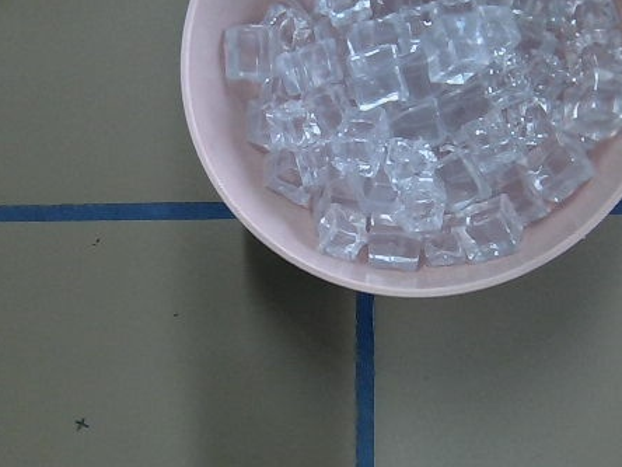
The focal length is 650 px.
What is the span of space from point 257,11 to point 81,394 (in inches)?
9.39

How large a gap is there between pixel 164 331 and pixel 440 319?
0.159 meters

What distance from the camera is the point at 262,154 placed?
328mm

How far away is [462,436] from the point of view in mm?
347

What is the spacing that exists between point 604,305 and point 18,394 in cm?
34.1

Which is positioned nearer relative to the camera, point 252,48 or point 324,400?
point 252,48

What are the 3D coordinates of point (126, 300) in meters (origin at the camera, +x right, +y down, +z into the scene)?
(-0.109, 0.040, 0.385)

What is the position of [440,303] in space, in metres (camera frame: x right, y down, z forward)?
(0.072, 0.039, 0.357)

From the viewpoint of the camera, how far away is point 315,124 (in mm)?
316

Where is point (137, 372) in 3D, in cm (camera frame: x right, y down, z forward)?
(-10.1, 8.1, 37.9)

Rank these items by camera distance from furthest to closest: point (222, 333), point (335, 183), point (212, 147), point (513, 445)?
point (222, 333) > point (513, 445) > point (335, 183) > point (212, 147)

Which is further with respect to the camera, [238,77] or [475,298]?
[475,298]

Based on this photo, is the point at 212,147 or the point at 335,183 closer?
the point at 212,147

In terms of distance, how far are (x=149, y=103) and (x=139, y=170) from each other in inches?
1.60

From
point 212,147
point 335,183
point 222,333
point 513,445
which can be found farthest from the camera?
point 222,333

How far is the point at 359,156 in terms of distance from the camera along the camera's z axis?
0.308 m

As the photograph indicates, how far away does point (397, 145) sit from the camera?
303 mm

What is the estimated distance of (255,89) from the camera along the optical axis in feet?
1.066

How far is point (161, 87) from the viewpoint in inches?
15.50

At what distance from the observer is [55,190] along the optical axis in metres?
0.399

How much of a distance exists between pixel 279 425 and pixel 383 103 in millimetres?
187

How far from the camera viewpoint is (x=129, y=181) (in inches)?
15.41

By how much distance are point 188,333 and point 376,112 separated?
0.169 meters
